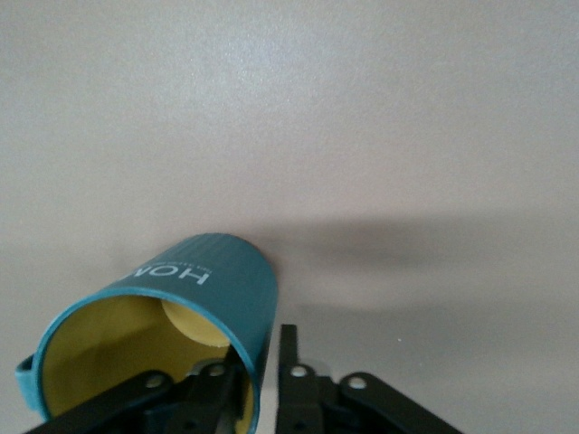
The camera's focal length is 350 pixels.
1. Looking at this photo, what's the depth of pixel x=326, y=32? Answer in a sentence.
I'd estimate 7.4in.
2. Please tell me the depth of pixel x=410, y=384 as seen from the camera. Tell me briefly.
About 8.6in from the camera.
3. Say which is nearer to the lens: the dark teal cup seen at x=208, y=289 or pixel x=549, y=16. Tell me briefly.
The dark teal cup seen at x=208, y=289.
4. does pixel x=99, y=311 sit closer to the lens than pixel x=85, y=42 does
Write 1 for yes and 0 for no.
1
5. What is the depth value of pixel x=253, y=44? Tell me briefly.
Estimated at 7.5in.
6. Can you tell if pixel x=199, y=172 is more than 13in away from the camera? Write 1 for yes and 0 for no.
0
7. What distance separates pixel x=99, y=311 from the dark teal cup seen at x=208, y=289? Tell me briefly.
roughly 2.3in
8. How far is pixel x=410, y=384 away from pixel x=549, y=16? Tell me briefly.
~8.7in
